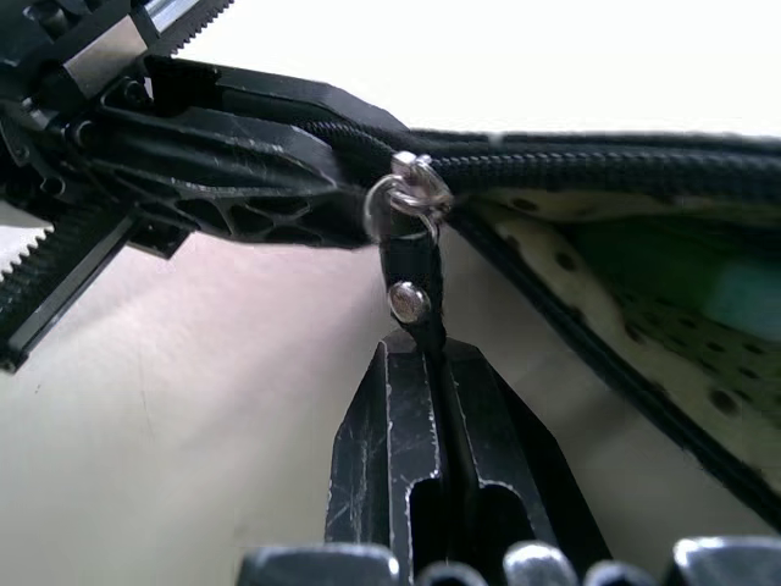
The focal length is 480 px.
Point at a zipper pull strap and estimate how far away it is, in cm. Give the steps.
Position in the image: (414, 286)
Edges: (408, 238), (424, 354)
Apparent size = √((424 - 408)² + (354 - 238)²) = 117 px
Actual size ≈ 1.9 cm
Distance = focal length · actual size / apparent size = 480 · 1.9 / 117 = 7.8 cm
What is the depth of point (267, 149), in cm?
7.9
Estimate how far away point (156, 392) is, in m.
0.144
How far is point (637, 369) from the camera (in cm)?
7.4
